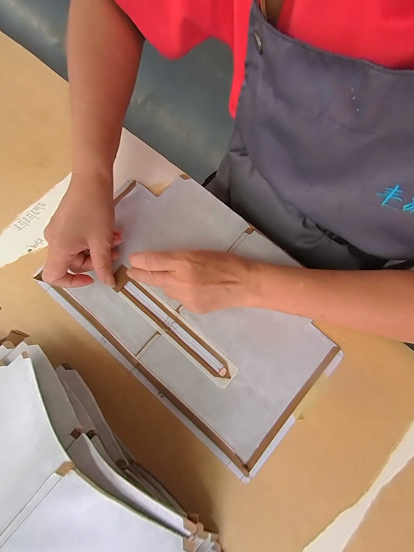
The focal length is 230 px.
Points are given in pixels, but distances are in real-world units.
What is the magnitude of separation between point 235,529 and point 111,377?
21.7 cm

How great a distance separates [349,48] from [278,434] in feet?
1.181

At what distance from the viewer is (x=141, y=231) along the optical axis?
0.319 metres

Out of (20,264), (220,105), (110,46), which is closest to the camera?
(110,46)

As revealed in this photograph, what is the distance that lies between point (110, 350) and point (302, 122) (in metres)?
0.313

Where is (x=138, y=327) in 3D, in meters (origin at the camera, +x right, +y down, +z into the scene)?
(-0.088, 0.066, 0.296)

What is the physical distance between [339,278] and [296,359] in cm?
11.3

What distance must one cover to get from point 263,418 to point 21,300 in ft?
1.117

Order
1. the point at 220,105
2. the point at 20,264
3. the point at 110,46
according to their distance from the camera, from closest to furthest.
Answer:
1. the point at 110,46
2. the point at 20,264
3. the point at 220,105

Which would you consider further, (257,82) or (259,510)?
(259,510)

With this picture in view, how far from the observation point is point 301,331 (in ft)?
0.960

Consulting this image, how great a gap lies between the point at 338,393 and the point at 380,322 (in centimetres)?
11.7

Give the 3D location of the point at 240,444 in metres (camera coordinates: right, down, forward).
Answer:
(0.039, 0.196, 0.269)

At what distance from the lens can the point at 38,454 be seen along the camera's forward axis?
19.0 cm

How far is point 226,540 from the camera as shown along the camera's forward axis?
0.252 meters

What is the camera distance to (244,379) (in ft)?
0.929

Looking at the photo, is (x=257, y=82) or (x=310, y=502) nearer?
(x=257, y=82)

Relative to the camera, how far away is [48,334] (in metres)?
0.296

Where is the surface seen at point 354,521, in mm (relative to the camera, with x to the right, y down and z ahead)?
(163, 272, 255)

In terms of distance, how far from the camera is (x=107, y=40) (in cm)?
24.2

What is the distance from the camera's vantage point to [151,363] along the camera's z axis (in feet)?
0.940

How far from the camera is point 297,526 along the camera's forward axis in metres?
0.254

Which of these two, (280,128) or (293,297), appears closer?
(280,128)
